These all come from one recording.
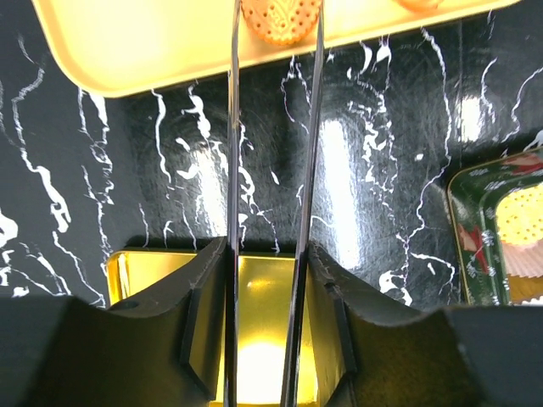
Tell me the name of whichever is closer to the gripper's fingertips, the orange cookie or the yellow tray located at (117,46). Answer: the orange cookie
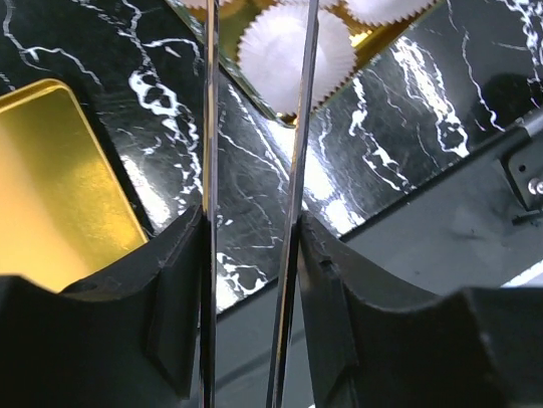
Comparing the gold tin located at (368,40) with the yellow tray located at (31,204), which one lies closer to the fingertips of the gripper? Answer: the gold tin
